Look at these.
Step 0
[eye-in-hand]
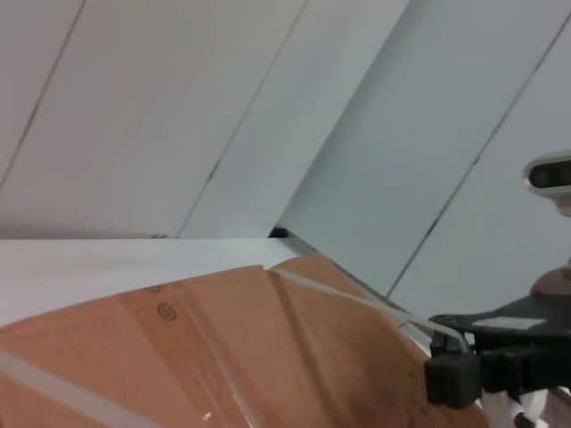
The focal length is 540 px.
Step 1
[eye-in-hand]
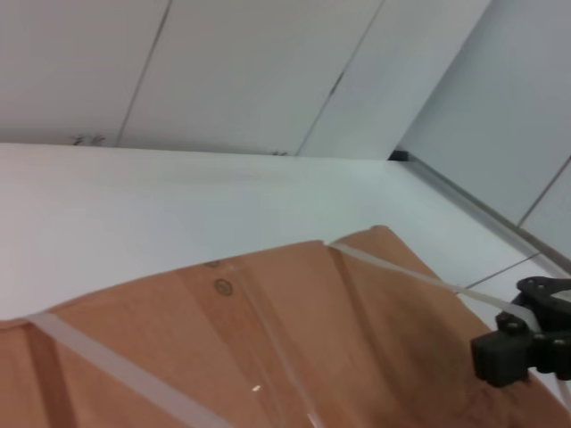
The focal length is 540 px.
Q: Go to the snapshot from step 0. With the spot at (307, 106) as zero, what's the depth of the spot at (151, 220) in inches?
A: -7.7 inches
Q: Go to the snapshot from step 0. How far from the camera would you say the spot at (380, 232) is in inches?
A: 52.0 inches
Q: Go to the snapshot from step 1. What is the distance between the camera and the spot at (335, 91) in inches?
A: 40.4 inches
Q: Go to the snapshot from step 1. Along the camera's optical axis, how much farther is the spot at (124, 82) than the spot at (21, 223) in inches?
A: 7.0 inches
